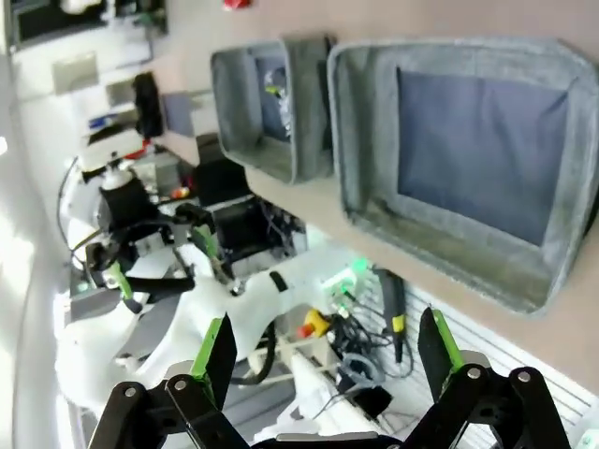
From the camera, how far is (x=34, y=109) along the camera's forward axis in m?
3.673

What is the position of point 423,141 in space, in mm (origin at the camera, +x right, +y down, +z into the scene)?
(141, -103, 371)

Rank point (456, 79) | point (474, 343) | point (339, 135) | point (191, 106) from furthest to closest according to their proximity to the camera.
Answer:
1. point (191, 106)
2. point (474, 343)
3. point (339, 135)
4. point (456, 79)

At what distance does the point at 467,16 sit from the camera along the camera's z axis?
26.2cm

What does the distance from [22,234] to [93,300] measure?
1.451 m

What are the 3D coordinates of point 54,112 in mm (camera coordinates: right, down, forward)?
(-3646, -1738, 3895)

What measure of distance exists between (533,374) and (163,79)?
2.123 metres

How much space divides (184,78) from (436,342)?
1675mm

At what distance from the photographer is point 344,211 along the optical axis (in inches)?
16.99

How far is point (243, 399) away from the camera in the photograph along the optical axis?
3.084m

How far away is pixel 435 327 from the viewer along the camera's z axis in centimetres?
12.0

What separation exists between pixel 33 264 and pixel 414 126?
14.055ft

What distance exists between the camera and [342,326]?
91.2cm

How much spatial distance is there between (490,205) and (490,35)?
176 millimetres

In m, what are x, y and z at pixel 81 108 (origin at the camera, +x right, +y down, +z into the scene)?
(-3.273, -1.823, 4.123)

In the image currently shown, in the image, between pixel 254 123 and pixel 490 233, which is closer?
pixel 490 233

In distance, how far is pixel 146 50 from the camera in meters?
4.190

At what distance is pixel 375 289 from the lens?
2.443ft

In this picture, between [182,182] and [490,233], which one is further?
[182,182]

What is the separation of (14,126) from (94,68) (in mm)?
1480

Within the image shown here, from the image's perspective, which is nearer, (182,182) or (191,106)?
(191,106)

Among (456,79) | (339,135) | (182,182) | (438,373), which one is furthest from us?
(182,182)

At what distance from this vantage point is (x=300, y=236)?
217.8cm
